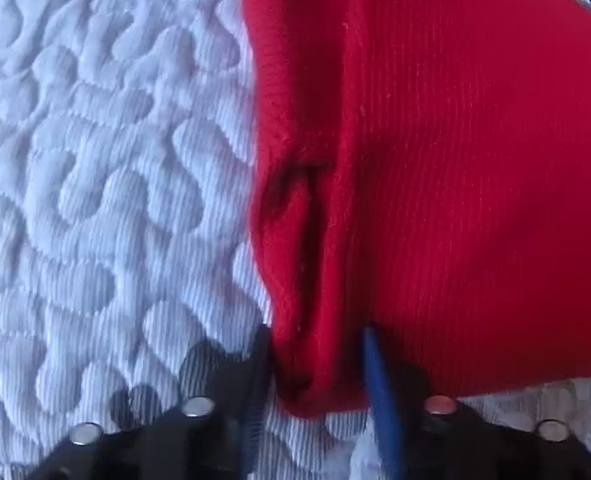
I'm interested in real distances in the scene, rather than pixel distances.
distance from pixel (133, 253) to pixel (43, 314) is roughly 4.1 centimeters
The distance from the camera to pixel (133, 253) comes out to 12.2 centimeters.
The depth of pixel (240, 379) is 8.8 centimeters.
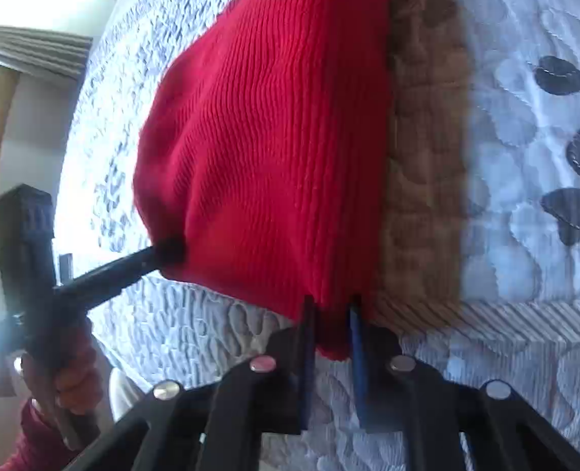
distance from pixel (401, 317) to pixel (427, 38) is roughly 14.7 centimeters
The distance from the camera to pixel (149, 22) comes out to 48.4 centimeters.
The depth of pixel (427, 38) is 13.1 centimeters.
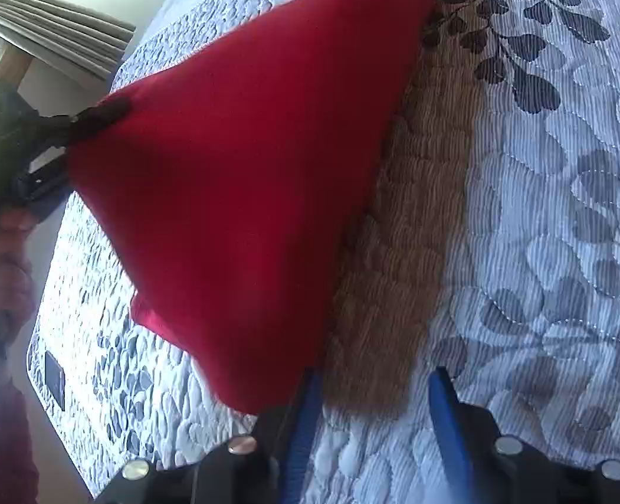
distance from pixel (457, 123) to pixel (377, 445) is roughly 17.1 centimeters
The distance from the camera to pixel (377, 445) comes out to 15.7 centimeters.
The depth of pixel (333, 493) is 16.3 centimeters.
